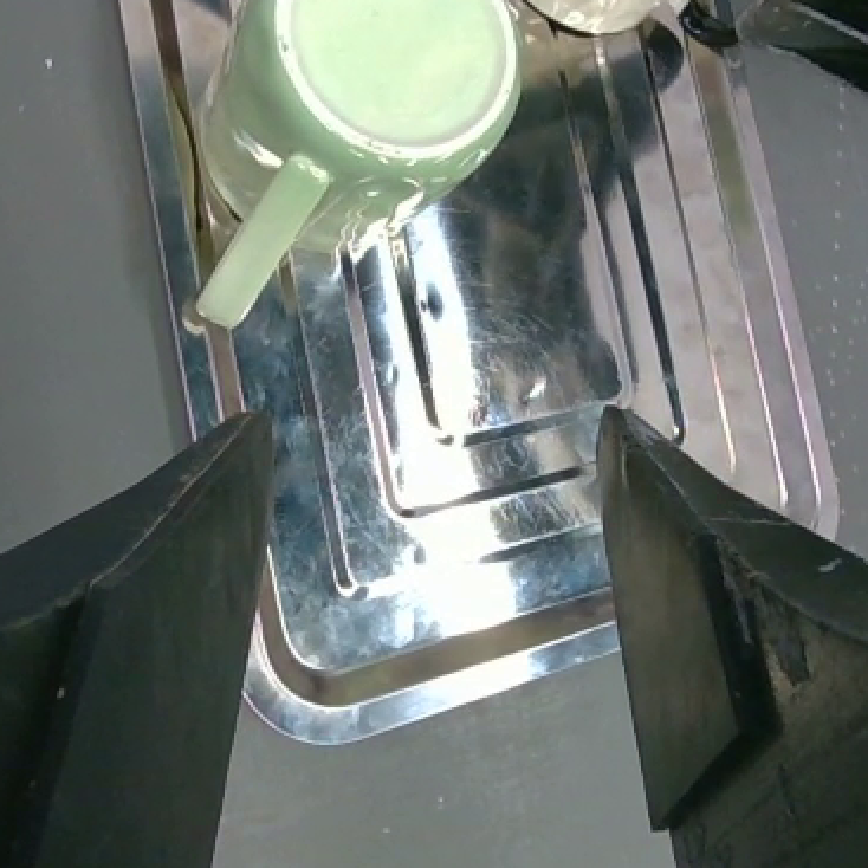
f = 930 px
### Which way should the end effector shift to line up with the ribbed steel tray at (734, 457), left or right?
Right

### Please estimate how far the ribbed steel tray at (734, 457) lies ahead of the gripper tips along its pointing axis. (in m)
0.123 m

